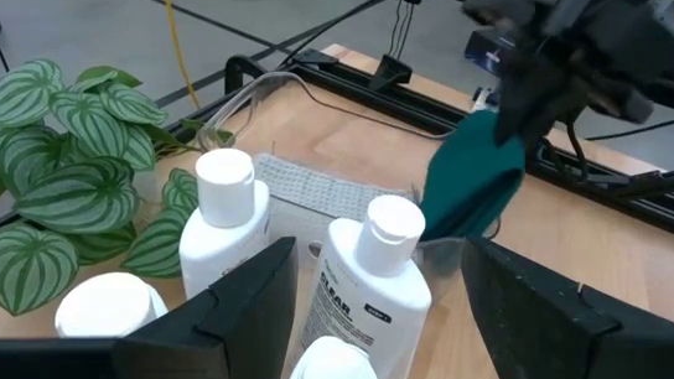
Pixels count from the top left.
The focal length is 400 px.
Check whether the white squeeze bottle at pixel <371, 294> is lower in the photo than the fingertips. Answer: yes
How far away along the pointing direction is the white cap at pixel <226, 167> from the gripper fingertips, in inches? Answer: around 3.1 inches
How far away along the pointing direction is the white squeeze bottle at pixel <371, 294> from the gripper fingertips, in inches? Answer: around 2.4 inches
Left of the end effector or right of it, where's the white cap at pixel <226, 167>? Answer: left
